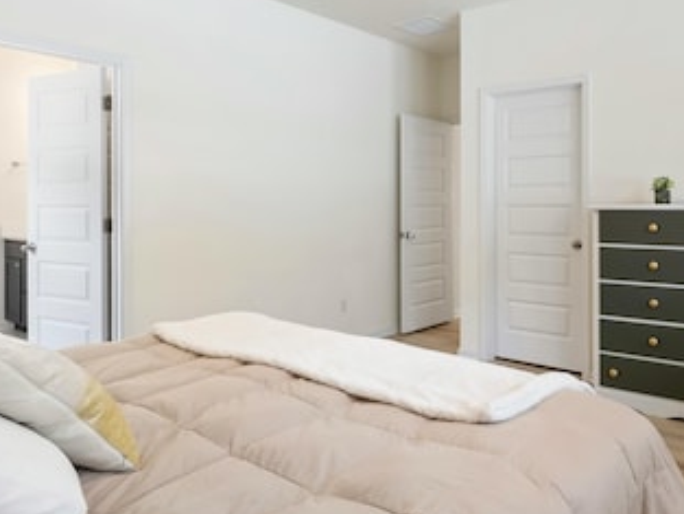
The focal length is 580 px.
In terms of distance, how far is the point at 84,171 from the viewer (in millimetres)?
3732

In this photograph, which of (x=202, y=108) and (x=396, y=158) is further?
(x=396, y=158)

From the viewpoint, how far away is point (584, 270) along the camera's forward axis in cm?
381

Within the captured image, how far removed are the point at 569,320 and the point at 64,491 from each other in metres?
3.51

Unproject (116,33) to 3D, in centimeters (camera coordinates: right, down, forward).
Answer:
(-125, -129, 352)

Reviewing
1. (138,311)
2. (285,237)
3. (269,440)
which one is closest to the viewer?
(269,440)

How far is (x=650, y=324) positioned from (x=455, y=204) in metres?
2.84

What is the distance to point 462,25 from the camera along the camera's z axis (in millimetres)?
4225

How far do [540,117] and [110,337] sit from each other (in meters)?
3.10

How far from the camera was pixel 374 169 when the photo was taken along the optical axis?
4999 millimetres

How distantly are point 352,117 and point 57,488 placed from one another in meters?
4.07

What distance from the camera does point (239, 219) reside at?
413 centimetres

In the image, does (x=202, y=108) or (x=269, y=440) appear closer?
(x=269, y=440)

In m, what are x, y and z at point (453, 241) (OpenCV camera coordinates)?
(1.14, -0.16, 5.69)

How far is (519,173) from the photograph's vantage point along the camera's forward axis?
13.5 ft

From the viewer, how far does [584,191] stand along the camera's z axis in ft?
12.0

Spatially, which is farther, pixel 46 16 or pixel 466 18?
pixel 466 18

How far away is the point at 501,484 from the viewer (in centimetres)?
109

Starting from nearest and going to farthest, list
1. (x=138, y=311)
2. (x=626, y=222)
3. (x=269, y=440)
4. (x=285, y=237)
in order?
(x=269, y=440) < (x=626, y=222) < (x=138, y=311) < (x=285, y=237)

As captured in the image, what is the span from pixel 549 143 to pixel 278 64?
6.66 feet

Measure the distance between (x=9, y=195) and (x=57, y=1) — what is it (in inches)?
97.1

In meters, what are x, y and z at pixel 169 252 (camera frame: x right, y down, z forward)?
(-1.02, -0.04, 3.83)

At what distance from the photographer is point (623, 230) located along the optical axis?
314cm
